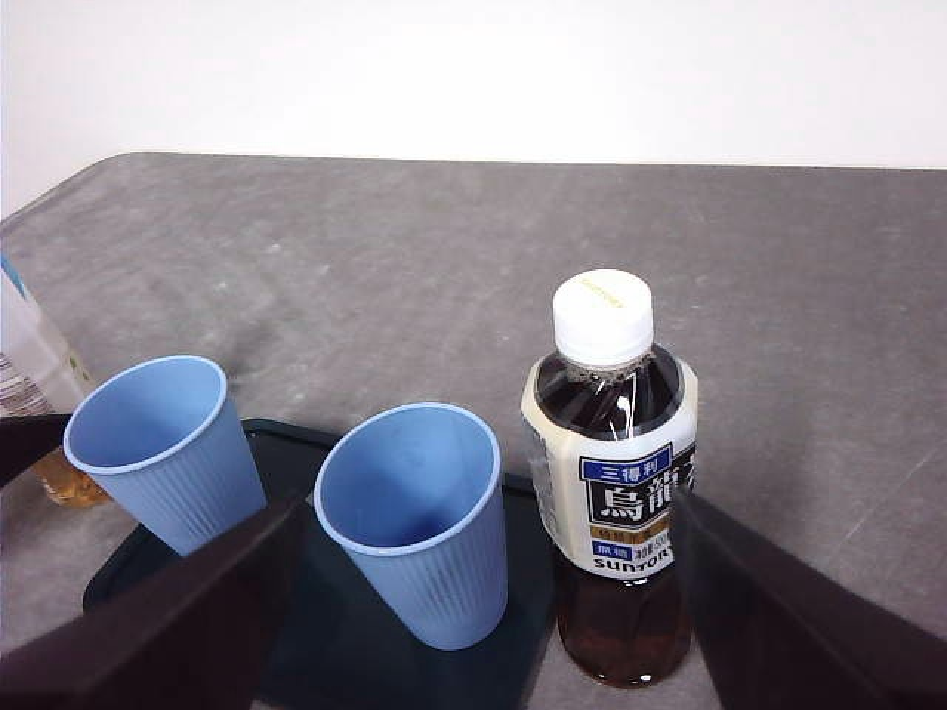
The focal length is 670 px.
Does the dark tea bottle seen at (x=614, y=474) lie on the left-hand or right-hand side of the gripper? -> right
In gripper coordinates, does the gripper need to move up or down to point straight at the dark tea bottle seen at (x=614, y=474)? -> down
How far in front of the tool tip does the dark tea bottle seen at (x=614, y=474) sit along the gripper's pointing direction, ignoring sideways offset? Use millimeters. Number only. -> 81
